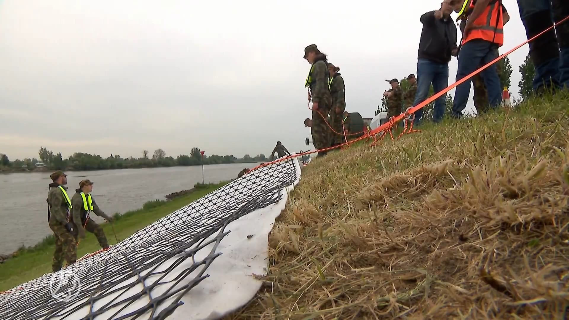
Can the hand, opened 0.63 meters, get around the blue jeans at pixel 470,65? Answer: Yes.
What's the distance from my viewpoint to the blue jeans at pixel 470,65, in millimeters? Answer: 3826 millimeters.
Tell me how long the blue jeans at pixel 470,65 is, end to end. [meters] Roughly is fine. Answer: 0.85 meters.
